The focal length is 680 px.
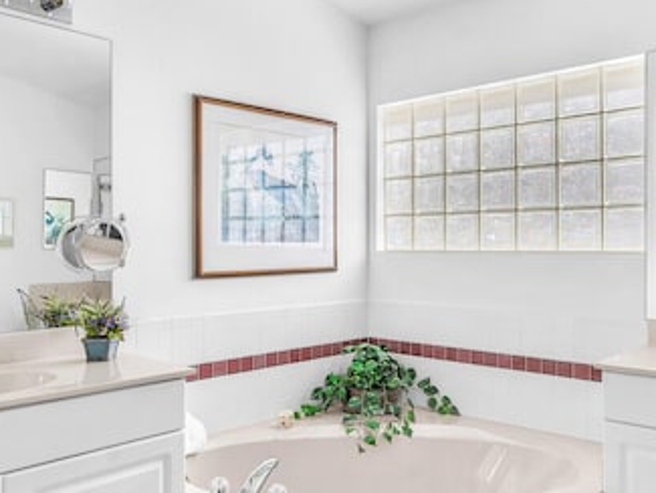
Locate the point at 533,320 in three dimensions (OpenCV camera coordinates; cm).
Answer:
(88, 32, 287)

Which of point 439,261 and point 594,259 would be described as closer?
point 594,259

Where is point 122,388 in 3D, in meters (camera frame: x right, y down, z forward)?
(-0.59, 0.41, 2.01)

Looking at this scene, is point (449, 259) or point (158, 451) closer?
point (158, 451)

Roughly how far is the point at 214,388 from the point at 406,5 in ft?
6.48

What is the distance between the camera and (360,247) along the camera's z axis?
351cm

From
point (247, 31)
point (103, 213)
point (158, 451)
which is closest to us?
point (158, 451)

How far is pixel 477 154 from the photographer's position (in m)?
3.16

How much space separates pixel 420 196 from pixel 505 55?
0.77 m

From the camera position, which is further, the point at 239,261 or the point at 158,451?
the point at 239,261

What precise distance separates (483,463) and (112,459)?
1.48 meters

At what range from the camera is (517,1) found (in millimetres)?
2954

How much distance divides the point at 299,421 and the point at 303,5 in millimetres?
1915

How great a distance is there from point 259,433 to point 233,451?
0.57 ft

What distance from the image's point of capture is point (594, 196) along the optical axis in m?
2.75

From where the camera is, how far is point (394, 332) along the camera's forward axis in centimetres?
340

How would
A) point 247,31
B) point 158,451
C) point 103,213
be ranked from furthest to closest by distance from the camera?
point 247,31 > point 103,213 > point 158,451

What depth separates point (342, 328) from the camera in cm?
339

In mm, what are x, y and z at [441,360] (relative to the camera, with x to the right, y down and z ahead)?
(537, 540, 3193)

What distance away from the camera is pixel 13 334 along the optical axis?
232 centimetres

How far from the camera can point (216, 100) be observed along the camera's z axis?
113 inches

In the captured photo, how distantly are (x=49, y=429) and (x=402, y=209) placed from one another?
206 cm

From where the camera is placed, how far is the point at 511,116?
3.03 meters
